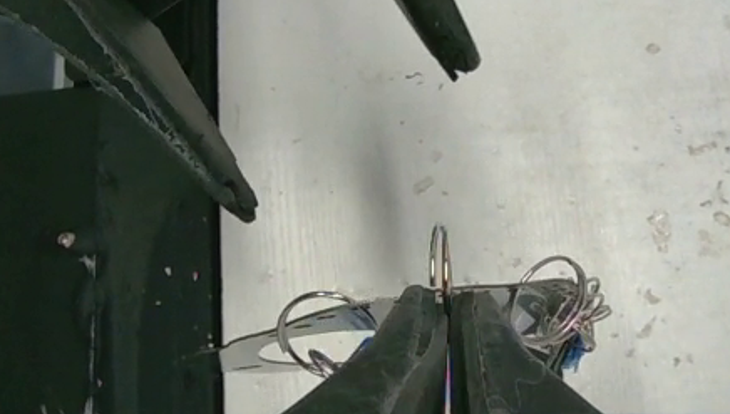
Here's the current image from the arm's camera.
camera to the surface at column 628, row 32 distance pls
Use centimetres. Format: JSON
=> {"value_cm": 38.3}
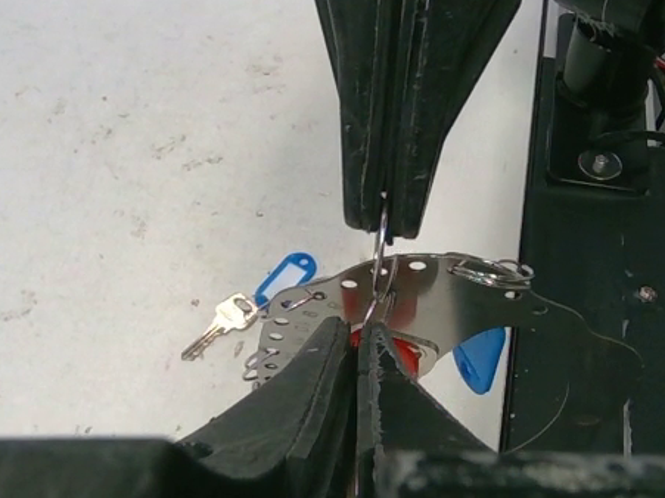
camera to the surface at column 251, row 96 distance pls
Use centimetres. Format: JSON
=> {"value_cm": 51.7}
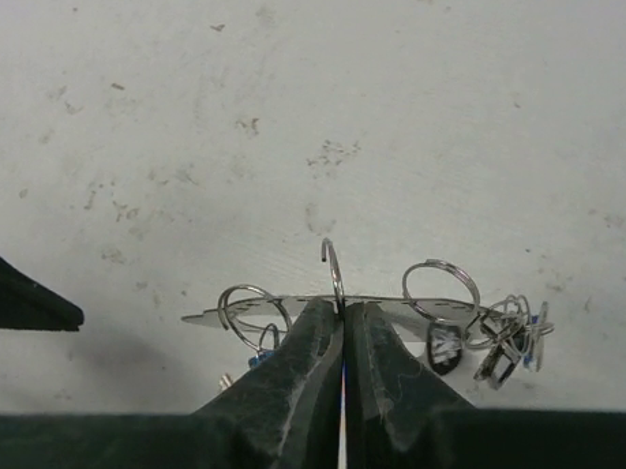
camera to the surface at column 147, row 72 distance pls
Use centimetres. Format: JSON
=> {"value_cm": 47.6}
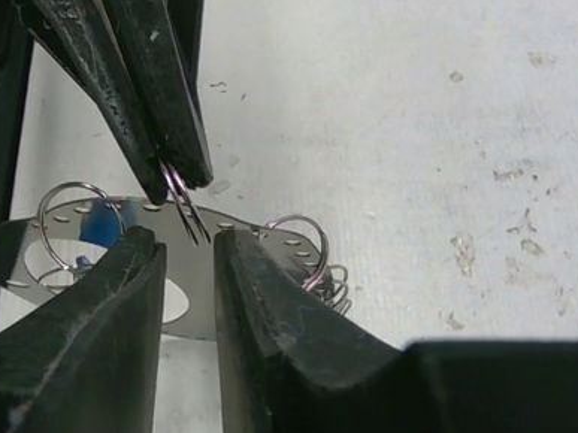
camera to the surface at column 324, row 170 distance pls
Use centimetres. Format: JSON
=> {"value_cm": 33.9}
